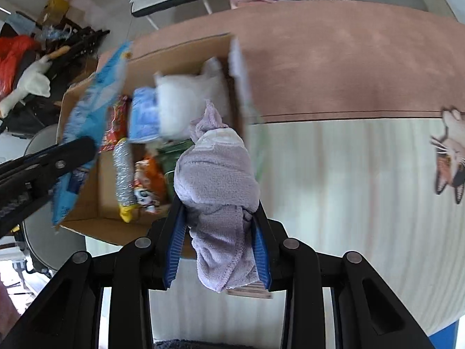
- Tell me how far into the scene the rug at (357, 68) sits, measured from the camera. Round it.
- 11 inches
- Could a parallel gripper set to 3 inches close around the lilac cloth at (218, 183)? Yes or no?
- Yes
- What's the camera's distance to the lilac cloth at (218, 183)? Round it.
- 4 inches
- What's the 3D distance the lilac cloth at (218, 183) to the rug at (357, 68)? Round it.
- 12 inches
